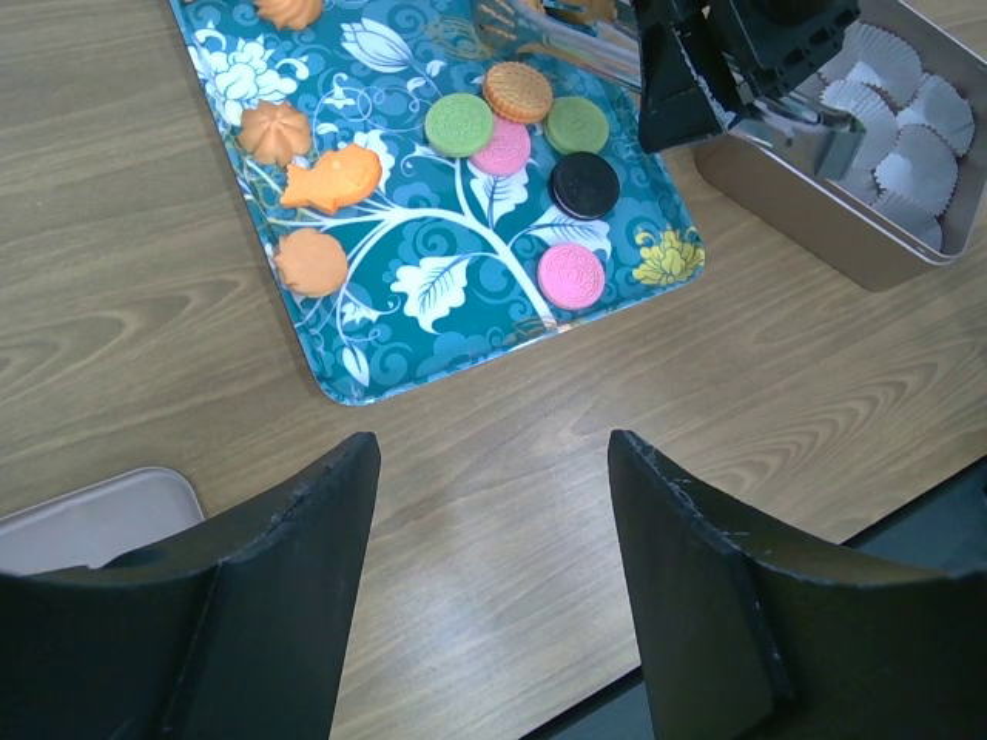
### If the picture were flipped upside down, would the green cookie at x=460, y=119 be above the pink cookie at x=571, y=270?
No

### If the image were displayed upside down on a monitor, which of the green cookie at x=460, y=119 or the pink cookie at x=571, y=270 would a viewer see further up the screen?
The pink cookie

